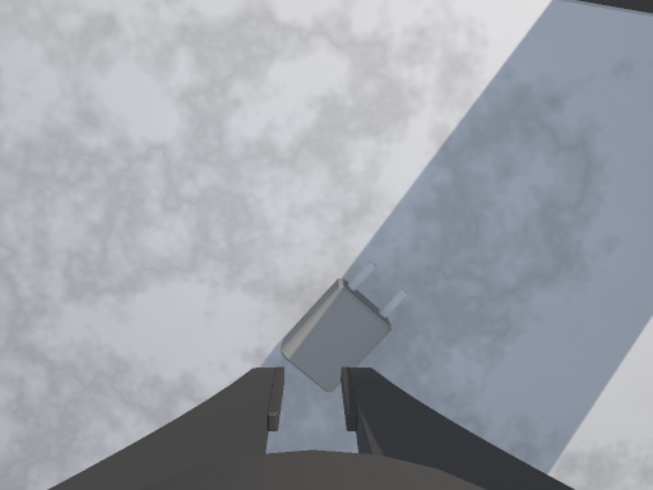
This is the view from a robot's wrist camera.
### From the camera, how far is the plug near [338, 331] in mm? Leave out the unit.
195

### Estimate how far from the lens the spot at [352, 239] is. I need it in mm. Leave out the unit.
207

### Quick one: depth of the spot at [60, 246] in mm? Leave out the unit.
208

